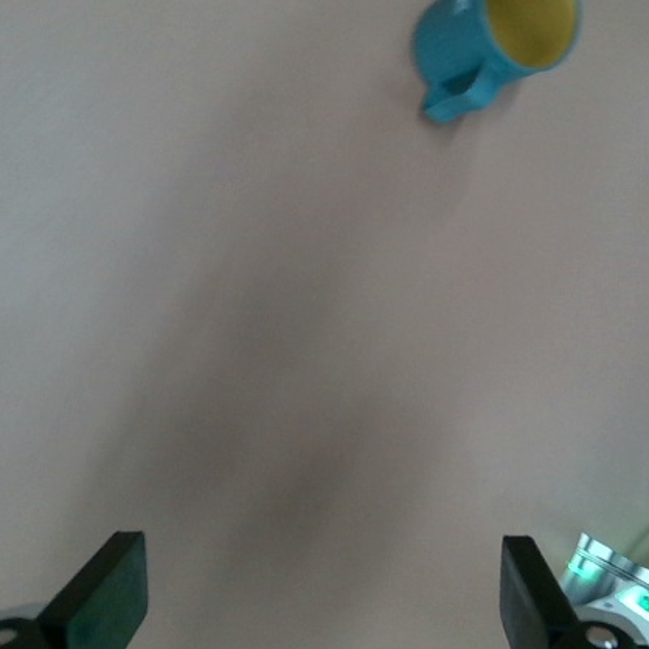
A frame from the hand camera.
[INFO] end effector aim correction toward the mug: Right by 0.077 m; up by 0.218 m.
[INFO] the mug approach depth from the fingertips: 0.261 m.
